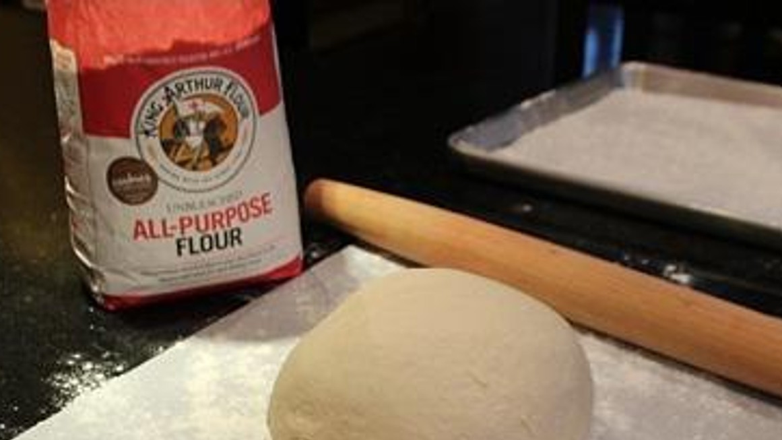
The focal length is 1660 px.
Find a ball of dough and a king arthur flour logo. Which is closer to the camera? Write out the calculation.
Ball of dough: pixel (436, 394), depth: about 86.5 cm
King arthur flour logo: pixel (197, 127), depth: about 99.6 cm
Depths: 86.5 < 99.6
Closer to the camera: ball of dough
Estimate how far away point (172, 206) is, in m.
1.010
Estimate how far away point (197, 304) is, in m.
1.059
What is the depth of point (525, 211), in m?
1.183
